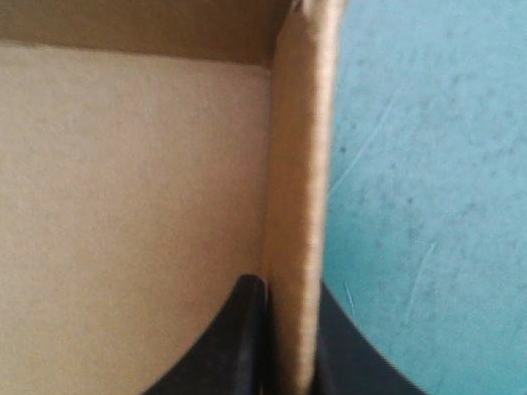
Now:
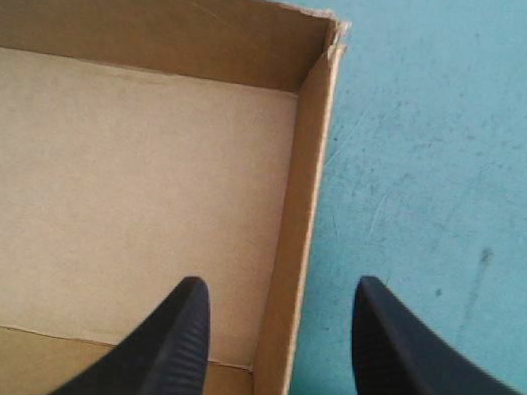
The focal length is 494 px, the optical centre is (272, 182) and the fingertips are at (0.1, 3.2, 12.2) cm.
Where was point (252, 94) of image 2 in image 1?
[187, 73]
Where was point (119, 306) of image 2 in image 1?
out of view
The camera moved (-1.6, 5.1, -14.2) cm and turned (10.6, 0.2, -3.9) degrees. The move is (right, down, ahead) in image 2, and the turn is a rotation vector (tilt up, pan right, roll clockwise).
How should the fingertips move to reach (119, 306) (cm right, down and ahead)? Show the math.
In image 1: out of view, so can't triangulate
Depth ≈ 28.8 cm
Right of the camera = (x - centre x) × depth / focal length = (119 - 272) × 28.8 / 494 = -8.9 cm
Down from the camera = (y - centre y) × depth / focal length = (306 - 182) × 28.8 / 494 = 7.2 cm
From the fingertips = (right, down, depth) - fingertips = (-8.9, 7.2, 28.8) - (0.1, 3.2, 12.2) = (-9.0, 4.0, 16.6) cm
Between the fingers? no
